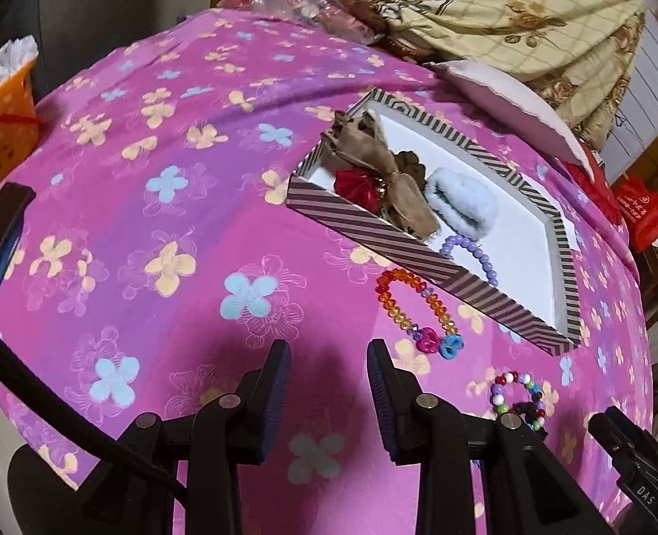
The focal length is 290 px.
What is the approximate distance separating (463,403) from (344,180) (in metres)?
0.199

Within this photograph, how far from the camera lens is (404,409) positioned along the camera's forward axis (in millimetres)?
75

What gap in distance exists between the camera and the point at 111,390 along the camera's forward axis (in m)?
0.129

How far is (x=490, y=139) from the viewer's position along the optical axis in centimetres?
43.8

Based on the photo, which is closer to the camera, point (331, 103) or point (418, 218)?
point (418, 218)

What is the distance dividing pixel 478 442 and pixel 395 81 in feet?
1.672

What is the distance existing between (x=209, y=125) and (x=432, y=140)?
11.13 inches

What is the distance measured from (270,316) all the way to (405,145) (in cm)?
26.5

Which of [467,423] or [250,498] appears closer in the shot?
[467,423]

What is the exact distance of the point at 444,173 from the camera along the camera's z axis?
0.862ft

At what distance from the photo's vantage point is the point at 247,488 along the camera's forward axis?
4.98 inches

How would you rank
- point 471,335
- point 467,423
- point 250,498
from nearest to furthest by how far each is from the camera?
point 467,423 → point 250,498 → point 471,335

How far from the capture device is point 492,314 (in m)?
0.227

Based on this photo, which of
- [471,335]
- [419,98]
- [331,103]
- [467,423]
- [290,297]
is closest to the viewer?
[467,423]

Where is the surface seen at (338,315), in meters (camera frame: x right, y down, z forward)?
(0.006, 0.033, 0.198)

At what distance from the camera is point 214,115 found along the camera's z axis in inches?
10.07

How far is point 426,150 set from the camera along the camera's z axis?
1.085 ft

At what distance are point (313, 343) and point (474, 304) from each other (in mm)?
147

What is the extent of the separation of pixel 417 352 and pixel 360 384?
5.2 cm

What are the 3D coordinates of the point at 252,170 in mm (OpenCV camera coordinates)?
(-69, -89, 243)

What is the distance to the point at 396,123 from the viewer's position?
0.345m

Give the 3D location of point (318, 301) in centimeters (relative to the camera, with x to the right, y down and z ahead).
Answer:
(-0.8, 2.4, 19.9)

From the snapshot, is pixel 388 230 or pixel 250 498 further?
pixel 388 230
